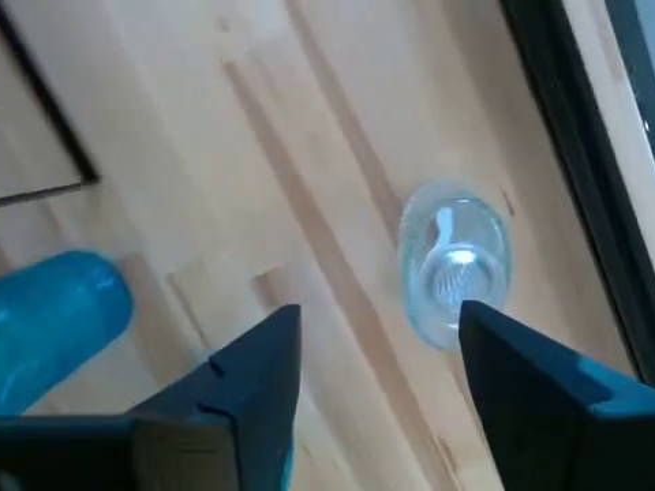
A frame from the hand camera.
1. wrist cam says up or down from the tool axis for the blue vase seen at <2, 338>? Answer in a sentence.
Camera frame says down.
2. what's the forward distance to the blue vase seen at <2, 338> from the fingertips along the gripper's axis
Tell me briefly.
6.9 cm or so.
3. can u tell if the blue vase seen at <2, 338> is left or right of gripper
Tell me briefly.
Hmm, left.
